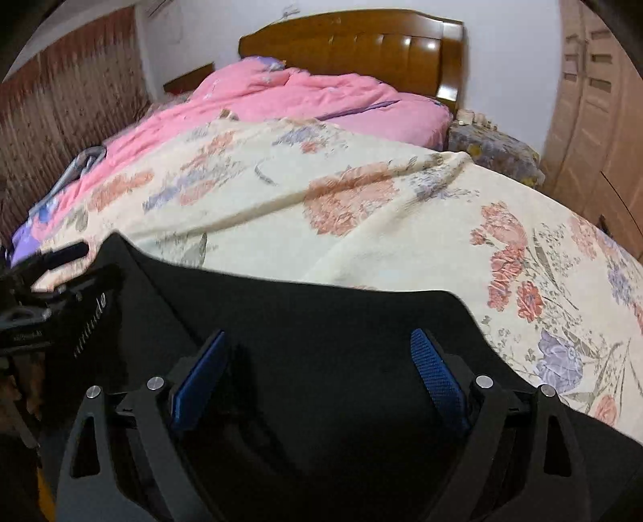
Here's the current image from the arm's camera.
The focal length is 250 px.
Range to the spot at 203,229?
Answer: It's 21.6 cm away.
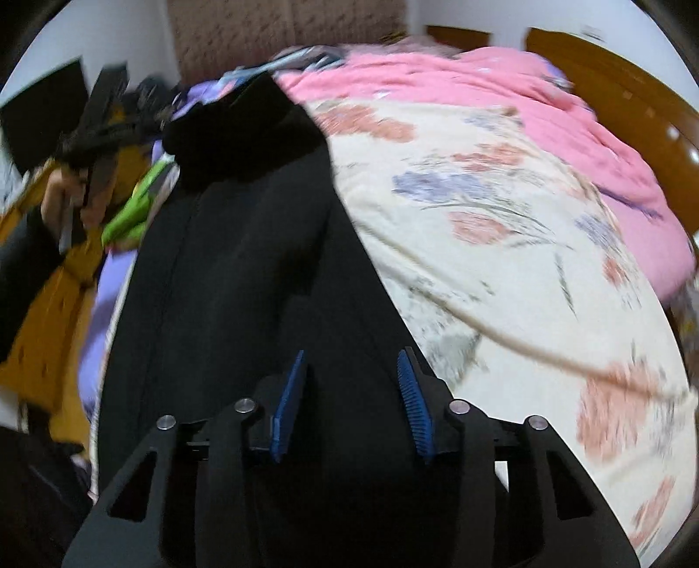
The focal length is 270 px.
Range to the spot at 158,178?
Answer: It's 44.6 cm away.
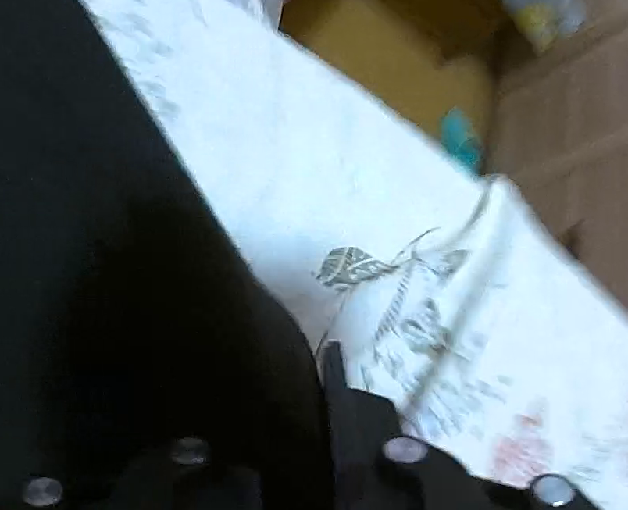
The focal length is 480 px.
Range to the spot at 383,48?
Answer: It's 118.2 cm away.
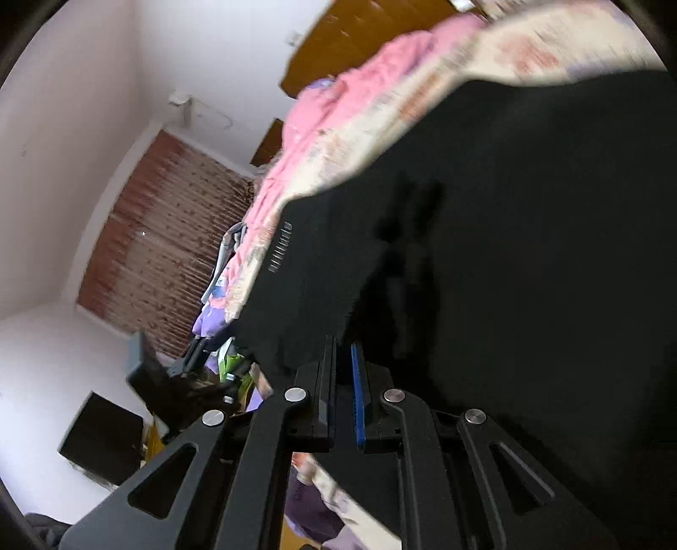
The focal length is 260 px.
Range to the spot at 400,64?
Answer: It's 76.4 cm away.
